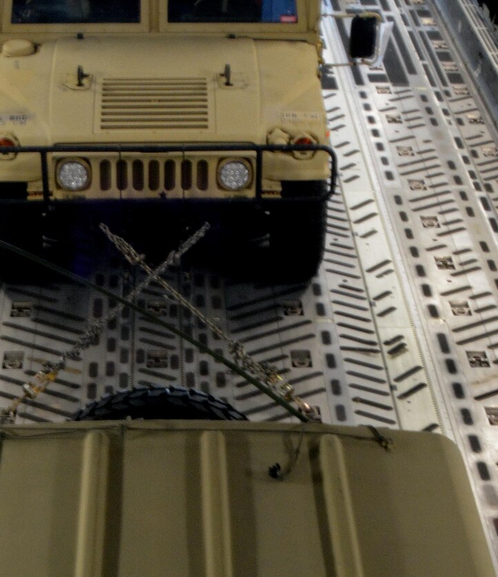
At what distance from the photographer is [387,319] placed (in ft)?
21.1

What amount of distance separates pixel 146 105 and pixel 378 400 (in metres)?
1.83

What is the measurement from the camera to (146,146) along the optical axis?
5833mm

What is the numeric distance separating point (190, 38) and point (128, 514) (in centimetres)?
397

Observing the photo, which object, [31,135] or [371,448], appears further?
[31,135]

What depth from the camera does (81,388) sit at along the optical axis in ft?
19.2

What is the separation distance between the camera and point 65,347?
20.1 feet

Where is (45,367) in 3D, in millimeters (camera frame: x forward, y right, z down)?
(5962, -997, 388)

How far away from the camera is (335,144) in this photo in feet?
26.2

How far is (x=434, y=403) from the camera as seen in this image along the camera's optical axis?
5.88 meters

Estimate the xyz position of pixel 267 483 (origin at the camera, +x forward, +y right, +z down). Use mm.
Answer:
(3173, 45, 502)

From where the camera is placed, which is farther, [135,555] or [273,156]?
[273,156]

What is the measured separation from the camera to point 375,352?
6.18 meters

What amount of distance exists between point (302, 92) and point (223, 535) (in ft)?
11.8

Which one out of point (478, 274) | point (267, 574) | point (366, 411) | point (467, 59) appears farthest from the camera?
point (467, 59)

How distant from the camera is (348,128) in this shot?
8186mm

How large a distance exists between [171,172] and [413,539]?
10.7 ft

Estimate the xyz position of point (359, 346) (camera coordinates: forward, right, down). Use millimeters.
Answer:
(6215, 549, 293)

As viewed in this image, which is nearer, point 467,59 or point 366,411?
point 366,411

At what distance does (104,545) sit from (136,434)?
40 cm

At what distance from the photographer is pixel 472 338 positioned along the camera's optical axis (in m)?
6.31

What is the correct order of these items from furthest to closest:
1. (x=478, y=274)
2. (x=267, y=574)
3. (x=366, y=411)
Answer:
(x=478, y=274) → (x=366, y=411) → (x=267, y=574)

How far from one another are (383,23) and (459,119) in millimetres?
1727
